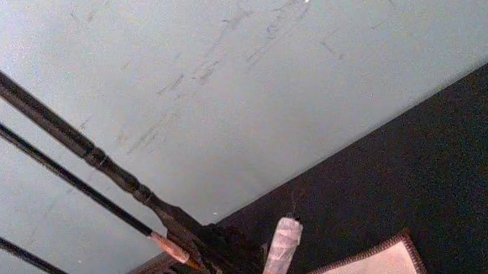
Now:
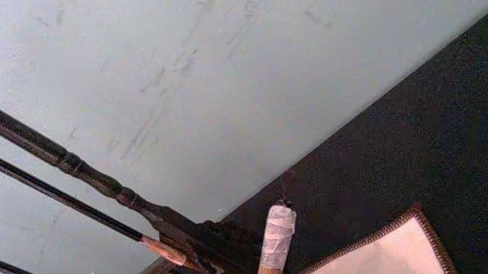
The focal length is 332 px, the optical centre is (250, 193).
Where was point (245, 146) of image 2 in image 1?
[249, 156]
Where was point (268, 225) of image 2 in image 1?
[277, 235]
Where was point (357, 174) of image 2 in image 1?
[352, 195]
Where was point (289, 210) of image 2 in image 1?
[297, 223]
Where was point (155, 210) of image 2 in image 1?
[167, 209]
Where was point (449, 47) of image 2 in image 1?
[447, 90]
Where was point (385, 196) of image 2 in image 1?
[376, 218]
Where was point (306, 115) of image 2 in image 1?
[310, 134]
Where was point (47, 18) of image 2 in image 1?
[79, 14]
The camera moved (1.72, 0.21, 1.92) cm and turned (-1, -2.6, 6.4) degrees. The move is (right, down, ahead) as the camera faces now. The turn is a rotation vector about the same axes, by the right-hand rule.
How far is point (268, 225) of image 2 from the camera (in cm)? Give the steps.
In image 1: (277, 235)
Lens distortion: small
Without the rotation = (277, 235) rotated by (1, 2.6, -6.4) degrees = (296, 225)
Parallax in x = 296 - 268 = 28 px
Pixels from centre = 296 - 250 = 46 px
Depth = (focal length × move right - pixels from centre × move ahead) / parallax = (332 × 1.72 - 46 × 1.92) / 28 = (571.04 - 88.32) / 28 = 482.72 / 28 = 17.2 cm
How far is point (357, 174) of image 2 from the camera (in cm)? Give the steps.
In image 1: (352, 195)
Lens distortion: small
Without the rotation = (352, 195) rotated by (1, 2.6, -6.4) degrees = (368, 177)
Parallax in x = 368 - 357 = 11 px
Pixels from centre = 368 - 250 = 118 px
Depth = (focal length × move right - pixels from centre × move ahead) / parallax = (332 × 1.72 - 118 × 1.92) / 11 = (571.04 - 226.56) / 11 = 344.48 / 11 = 31.3 cm
